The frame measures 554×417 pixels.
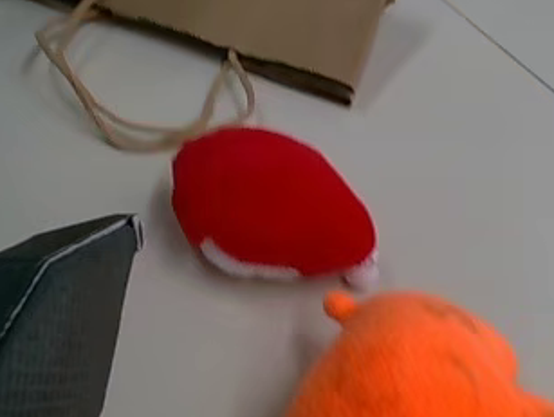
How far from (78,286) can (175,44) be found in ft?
0.975

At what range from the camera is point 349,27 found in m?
0.369

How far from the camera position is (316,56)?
13.83 inches

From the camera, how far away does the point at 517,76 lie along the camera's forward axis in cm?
44.2

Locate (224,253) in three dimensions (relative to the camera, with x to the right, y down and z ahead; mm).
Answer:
(-16, 14, 229)

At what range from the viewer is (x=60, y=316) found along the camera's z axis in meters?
0.077

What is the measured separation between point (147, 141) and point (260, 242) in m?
0.086

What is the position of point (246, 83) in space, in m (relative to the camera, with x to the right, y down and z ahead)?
(-0.014, -0.059, 0.340)

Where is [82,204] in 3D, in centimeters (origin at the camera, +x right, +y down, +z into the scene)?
(-6.8, -0.1, 25.9)

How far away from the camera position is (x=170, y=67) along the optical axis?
343mm

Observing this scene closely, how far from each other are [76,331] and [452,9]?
47.8cm

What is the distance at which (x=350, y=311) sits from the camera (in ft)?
0.655

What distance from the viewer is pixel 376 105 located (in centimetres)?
37.2

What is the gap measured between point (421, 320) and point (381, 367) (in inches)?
0.80

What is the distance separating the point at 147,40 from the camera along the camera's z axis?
1.183ft

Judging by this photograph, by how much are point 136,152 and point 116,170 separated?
13 millimetres

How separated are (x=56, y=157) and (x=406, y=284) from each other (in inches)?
5.50

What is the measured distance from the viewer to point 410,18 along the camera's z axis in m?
0.476
